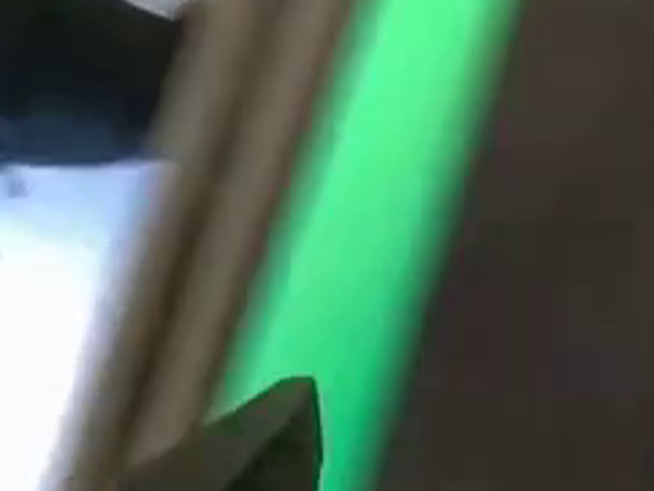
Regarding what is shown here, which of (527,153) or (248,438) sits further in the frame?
(527,153)

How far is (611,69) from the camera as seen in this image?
0.121 metres

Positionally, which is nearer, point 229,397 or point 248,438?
point 248,438

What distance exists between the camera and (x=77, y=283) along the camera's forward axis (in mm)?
150

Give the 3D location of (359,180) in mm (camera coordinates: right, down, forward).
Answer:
(5, -10, 133)

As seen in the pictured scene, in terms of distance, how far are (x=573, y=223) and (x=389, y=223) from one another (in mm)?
27

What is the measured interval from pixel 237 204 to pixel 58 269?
0.034 m

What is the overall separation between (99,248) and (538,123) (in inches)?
2.89

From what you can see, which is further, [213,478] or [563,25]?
[563,25]

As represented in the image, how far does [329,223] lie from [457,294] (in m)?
0.022

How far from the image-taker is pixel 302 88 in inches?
5.37

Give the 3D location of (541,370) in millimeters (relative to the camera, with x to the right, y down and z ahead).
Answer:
(31, 18, 122)

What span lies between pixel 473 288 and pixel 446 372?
0.042 feet

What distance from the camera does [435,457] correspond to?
4.95 inches

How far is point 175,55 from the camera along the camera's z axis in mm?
145

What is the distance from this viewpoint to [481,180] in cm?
12.6

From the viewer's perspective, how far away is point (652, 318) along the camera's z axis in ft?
0.387

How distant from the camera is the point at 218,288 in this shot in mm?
139

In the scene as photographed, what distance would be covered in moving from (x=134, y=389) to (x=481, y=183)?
6.4 cm

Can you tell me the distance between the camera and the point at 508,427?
0.123m

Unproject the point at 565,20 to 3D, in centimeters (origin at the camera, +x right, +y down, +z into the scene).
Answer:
(3.5, -3.2, 12.4)
